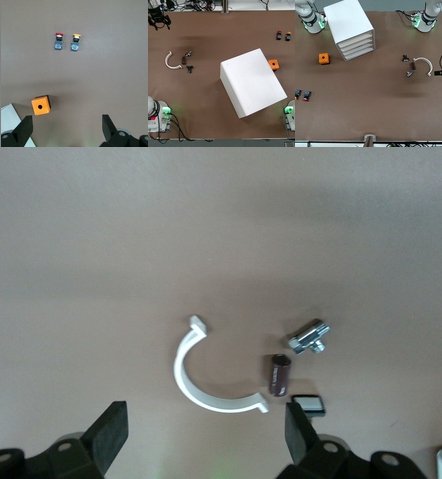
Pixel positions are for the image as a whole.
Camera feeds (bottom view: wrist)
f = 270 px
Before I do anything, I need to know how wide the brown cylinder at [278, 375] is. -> 2.7 cm
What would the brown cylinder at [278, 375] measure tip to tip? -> 6.7 cm
